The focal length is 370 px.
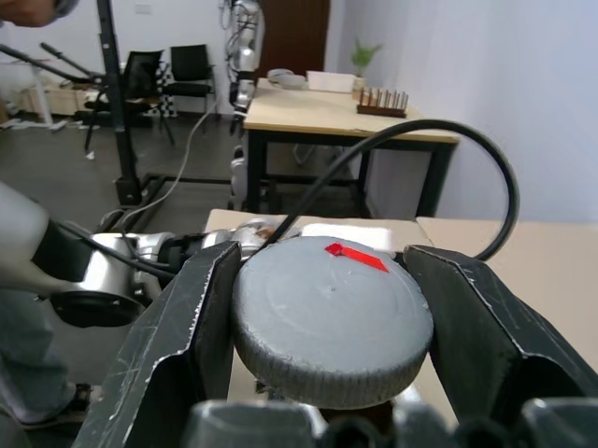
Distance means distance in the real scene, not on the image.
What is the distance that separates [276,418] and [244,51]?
1585 millimetres

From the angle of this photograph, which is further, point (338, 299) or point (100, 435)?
point (338, 299)

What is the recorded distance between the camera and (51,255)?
0.279 meters

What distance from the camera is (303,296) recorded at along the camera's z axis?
8.2 cm

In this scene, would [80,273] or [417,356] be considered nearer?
[417,356]

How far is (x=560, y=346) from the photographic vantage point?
6.1 centimetres

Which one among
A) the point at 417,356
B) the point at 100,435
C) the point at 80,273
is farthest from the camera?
the point at 80,273

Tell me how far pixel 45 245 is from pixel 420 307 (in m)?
0.289

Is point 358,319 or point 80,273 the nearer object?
point 358,319

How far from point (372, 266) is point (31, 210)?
28.6 centimetres

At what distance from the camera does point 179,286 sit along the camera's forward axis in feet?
0.235

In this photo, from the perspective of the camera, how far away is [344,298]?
0.083 metres

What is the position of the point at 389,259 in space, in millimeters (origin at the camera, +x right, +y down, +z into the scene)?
(25, 9, 97)

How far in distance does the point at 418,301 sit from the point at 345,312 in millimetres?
18

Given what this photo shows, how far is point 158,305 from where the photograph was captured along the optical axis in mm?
67

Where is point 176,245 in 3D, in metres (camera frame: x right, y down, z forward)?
(-0.100, 0.019, 0.312)

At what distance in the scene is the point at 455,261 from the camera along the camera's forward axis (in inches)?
3.12

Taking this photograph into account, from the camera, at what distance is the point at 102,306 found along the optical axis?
0.967 ft

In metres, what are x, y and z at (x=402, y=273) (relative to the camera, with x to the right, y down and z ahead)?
(0.027, 0.013, 0.092)

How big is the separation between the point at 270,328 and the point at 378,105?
4.497 feet

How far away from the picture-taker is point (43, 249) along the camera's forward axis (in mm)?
274

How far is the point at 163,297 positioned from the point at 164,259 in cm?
25.4

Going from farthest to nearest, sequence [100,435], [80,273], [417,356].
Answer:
[80,273], [417,356], [100,435]
